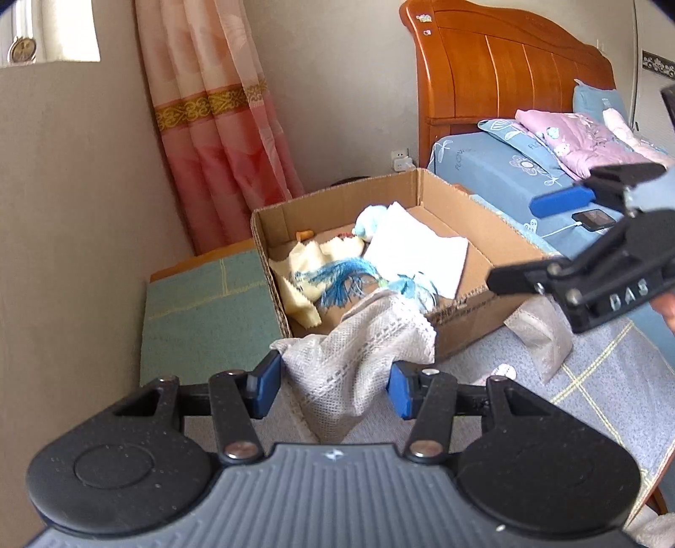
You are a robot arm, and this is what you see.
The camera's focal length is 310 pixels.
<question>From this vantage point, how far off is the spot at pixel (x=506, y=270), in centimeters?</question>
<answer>The camera is separated from the spot at pixel (x=506, y=270) by 15.1cm.</answer>
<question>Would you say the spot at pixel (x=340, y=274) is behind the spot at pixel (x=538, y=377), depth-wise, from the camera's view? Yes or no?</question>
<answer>Yes.</answer>
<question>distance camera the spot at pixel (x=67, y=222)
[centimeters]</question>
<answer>The camera sees the spot at pixel (x=67, y=222) at a depth of 22.9cm.</answer>
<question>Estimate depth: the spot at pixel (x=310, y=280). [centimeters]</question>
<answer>The camera sees the spot at pixel (x=310, y=280) at a depth of 33.0cm.</answer>
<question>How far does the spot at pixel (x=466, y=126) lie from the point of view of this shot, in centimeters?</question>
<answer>The distance between the lens and the spot at pixel (x=466, y=126) is 108.6cm.</answer>
